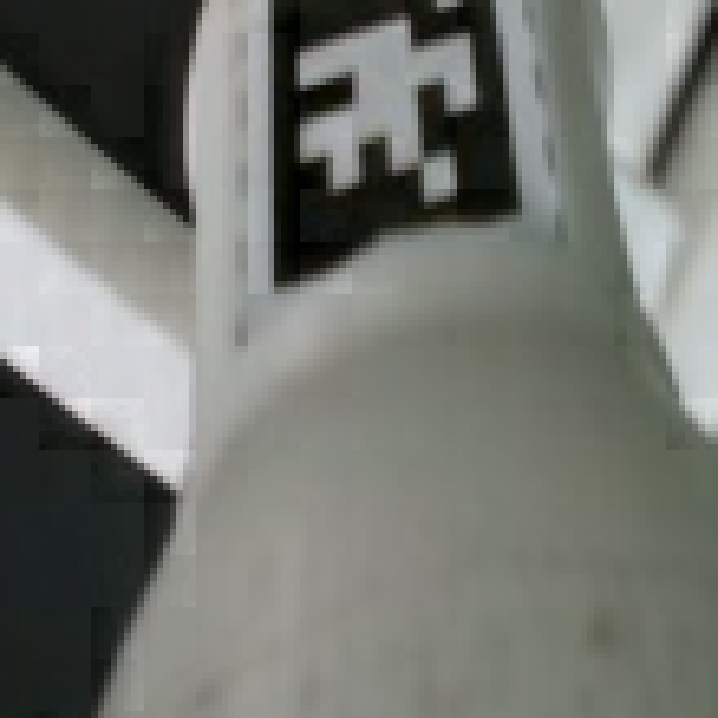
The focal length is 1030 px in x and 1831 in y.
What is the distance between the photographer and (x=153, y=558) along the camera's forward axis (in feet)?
0.931

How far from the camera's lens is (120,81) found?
0.797ft

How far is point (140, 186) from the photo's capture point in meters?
0.248

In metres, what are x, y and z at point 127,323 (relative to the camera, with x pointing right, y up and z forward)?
(-0.050, 0.004, 0.227)

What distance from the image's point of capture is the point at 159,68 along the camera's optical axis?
0.793 ft

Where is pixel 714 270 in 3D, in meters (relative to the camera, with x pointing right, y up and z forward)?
(0.078, 0.011, 0.222)

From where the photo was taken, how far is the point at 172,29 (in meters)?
0.239

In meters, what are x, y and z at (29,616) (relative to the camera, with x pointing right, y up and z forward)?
(-0.090, -0.039, 0.290)

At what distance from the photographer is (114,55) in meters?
0.241

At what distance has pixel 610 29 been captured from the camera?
22.3 cm

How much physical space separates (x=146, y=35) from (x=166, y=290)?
0.112ft

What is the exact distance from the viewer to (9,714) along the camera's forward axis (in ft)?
0.984

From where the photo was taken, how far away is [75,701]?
0.298 m
